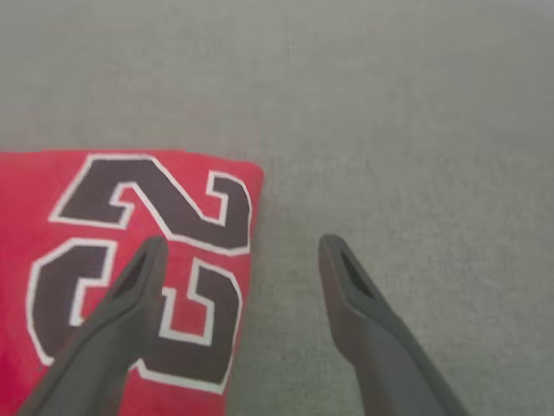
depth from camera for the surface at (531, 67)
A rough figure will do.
30 cm or so.
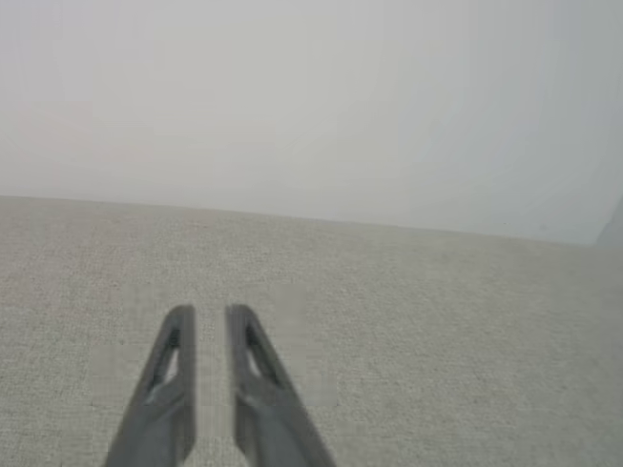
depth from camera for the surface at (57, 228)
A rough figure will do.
40 cm or so.
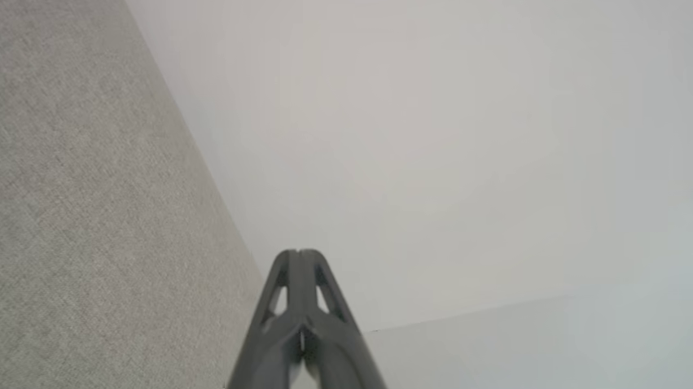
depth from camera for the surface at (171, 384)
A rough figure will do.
25 cm or so.
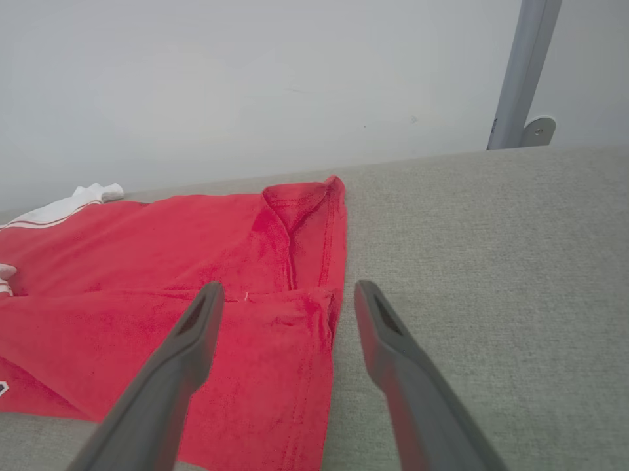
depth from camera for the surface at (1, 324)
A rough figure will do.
22 cm or so.
